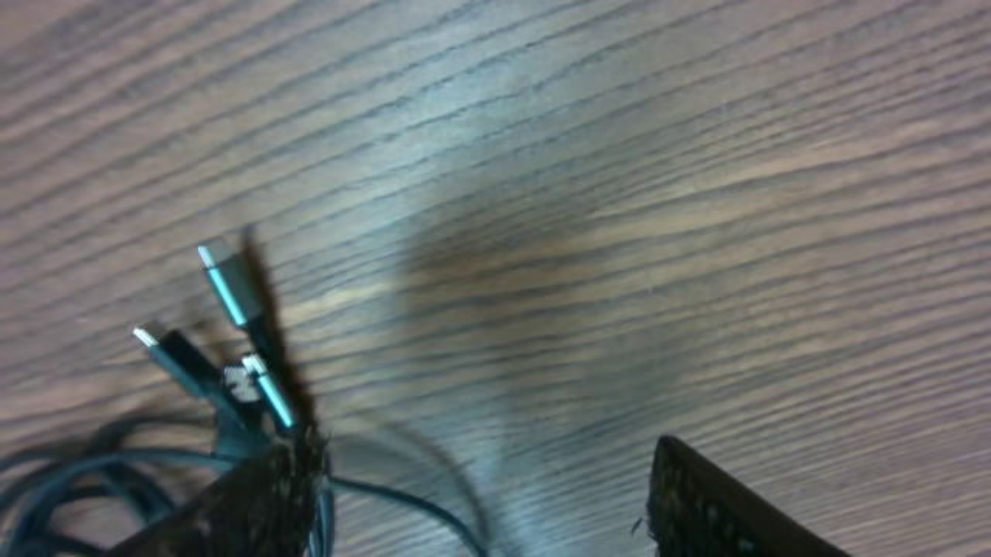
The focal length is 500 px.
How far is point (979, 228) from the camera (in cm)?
17.4
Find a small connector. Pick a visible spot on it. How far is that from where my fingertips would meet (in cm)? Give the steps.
Where the fingertips would meet: at (490, 460), depth ≈ 9.5 cm
Small connector: at (228, 276), depth ≈ 17.0 cm
Forward = object depth - fingertip depth = 17.0 - 9.5 = 7.5 cm
Right of the fingertips ≈ -8.9 cm
Down from the fingertips ≈ -3.5 cm
Distance = sqrt(forward^2 + right^2 + down^2) = sqrt(7.5^2 + (-8.9)^2 + (-3.5)^2) = 12.2 cm
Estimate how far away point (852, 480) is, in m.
0.190
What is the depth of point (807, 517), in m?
0.192
